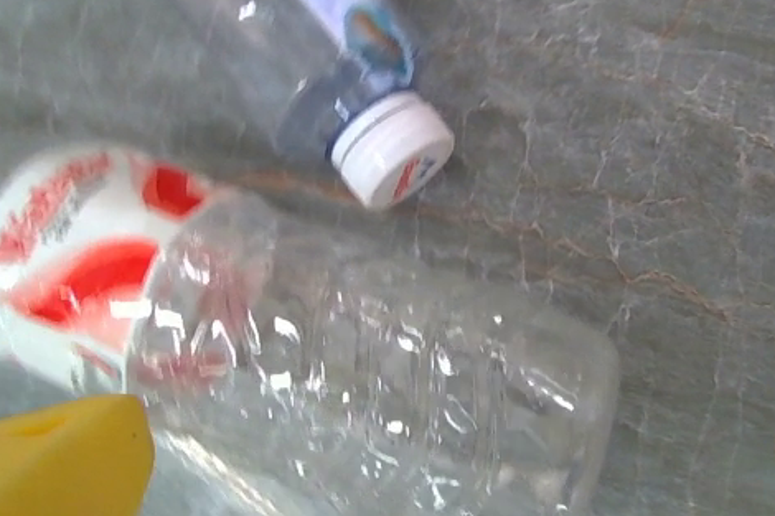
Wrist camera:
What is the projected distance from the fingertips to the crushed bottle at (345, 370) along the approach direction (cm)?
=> 4.2 centimetres
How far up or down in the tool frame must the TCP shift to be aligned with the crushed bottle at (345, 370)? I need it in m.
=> down by 0.027 metres
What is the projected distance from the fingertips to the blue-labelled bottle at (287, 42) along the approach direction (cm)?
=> 10.2 centimetres
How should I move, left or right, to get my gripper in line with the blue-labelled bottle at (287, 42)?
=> left
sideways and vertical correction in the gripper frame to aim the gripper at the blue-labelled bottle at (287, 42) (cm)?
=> left by 4.8 centimetres, then up by 3.2 centimetres
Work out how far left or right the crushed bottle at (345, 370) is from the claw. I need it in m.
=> left by 0.027 metres
